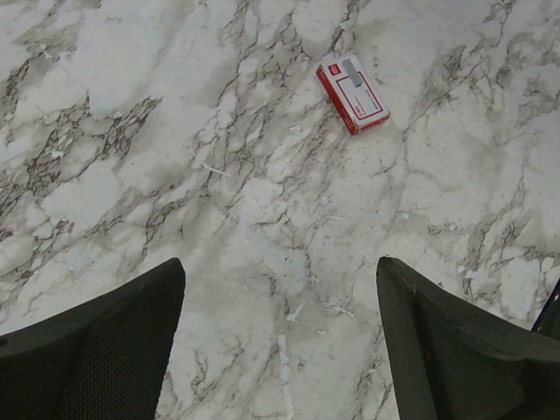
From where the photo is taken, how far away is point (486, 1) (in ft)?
1.435

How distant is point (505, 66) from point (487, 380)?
0.447 meters

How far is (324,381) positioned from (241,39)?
0.988ft

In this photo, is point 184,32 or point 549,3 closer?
point 184,32

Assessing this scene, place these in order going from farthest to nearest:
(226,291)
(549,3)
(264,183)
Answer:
(549,3), (264,183), (226,291)

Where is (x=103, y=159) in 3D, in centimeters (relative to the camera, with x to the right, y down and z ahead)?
(-13.9, -4.0, 33.3)

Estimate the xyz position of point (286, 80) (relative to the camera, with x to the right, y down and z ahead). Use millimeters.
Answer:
(6, -116, 375)

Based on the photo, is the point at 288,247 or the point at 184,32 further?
the point at 184,32

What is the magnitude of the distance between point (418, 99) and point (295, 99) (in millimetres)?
122

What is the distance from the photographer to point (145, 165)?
1.105 ft

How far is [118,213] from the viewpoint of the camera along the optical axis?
325 mm

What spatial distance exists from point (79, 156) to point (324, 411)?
274mm

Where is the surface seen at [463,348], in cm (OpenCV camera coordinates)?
(3.3, 2.5, 7.3)

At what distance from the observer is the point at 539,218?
382mm

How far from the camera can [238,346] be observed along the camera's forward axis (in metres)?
0.314

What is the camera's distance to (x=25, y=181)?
0.320 metres

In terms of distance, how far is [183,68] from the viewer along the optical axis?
363mm

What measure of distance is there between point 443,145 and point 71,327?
0.368m

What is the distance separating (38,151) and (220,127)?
14.1 centimetres

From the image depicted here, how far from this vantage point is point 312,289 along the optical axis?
333 mm

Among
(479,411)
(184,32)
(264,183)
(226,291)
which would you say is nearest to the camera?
(479,411)

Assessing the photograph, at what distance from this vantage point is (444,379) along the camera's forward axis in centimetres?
8.2

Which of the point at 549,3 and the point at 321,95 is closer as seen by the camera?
the point at 321,95
